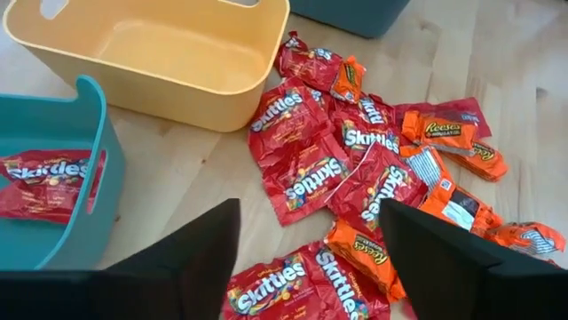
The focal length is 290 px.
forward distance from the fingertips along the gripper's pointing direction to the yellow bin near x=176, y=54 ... 9.5 in
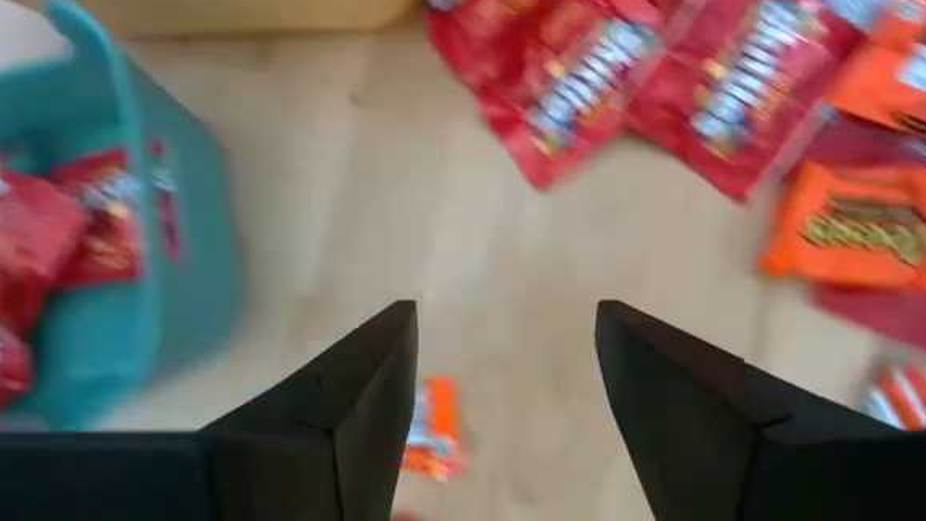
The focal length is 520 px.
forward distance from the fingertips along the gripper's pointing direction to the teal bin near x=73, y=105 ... 5.3 in
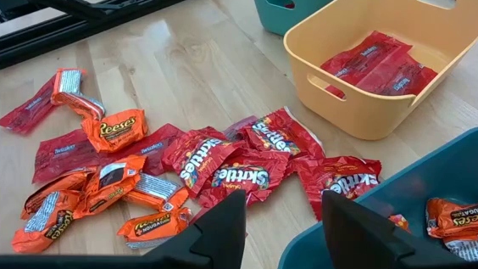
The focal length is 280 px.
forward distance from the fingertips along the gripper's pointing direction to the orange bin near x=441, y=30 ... 10.5 in
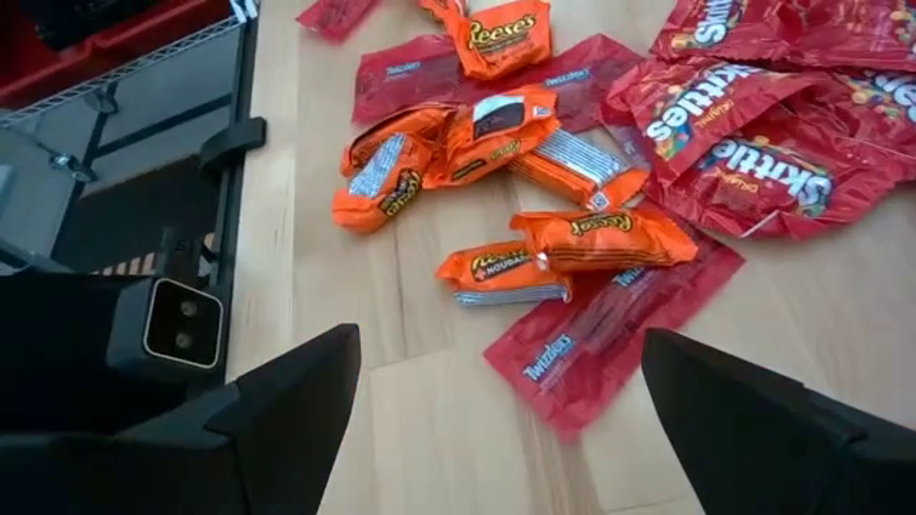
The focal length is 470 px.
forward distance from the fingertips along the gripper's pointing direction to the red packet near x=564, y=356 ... 3.0 in
